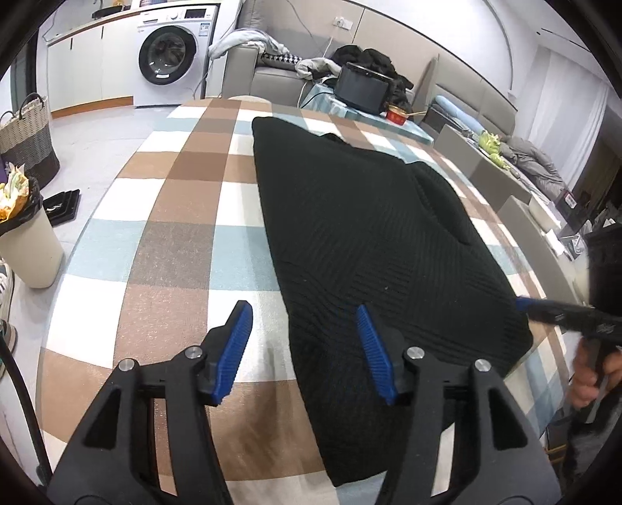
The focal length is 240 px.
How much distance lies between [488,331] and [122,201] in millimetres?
428

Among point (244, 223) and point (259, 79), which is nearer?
point (244, 223)

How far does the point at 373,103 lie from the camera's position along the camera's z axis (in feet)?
3.461

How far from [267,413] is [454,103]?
365.8cm

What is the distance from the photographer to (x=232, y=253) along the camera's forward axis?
0.643ft

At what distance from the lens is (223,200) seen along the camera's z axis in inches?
9.28

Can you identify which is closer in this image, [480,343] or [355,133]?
[480,343]

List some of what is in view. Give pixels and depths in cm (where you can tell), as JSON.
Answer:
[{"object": "woven basket", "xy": [27, 136]}, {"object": "black ribbed knit garment", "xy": [362, 233], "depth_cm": 22.5}, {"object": "checked tablecloth", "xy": [171, 241], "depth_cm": 18.6}, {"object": "full bin", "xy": [27, 241]}, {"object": "red bowl", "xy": [397, 114], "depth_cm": 110.5}, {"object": "black box", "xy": [364, 87], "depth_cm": 100.4}]

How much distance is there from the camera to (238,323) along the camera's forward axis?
0.330 feet

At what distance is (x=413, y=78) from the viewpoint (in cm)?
225.4

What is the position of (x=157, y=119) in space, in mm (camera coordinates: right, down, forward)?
(-1136, -1009, 1458)

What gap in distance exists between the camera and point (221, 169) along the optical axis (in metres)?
0.270

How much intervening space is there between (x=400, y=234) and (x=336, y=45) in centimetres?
262.6

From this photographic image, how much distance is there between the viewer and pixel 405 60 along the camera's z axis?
2066mm

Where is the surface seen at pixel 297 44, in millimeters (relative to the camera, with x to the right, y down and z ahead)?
(-34, -1994, 1759)

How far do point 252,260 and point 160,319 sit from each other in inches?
3.49

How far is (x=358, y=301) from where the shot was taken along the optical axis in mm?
203

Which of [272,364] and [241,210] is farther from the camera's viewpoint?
[241,210]
